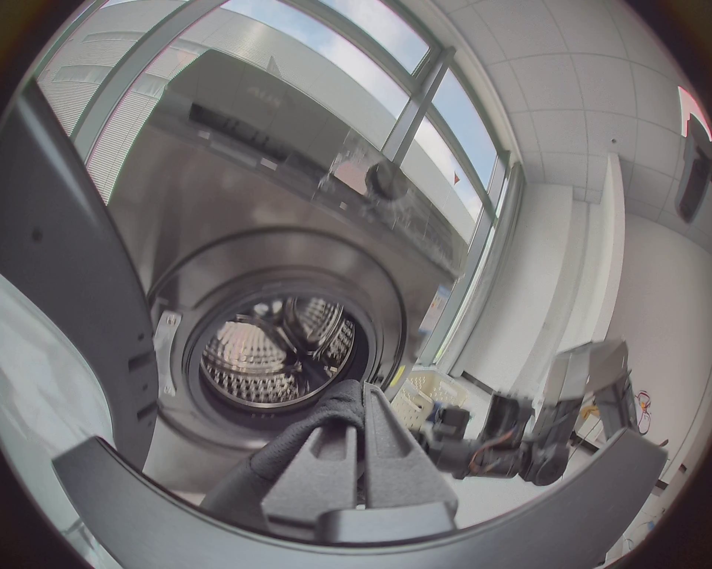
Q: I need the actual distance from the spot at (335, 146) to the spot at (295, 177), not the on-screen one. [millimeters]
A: 65 mm
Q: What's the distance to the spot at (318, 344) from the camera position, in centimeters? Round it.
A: 66 cm
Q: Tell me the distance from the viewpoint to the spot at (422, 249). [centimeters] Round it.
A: 33 cm
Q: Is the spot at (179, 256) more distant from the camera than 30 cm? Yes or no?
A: No
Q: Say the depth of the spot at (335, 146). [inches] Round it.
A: 8 in
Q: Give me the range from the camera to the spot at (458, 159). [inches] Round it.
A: 56 in
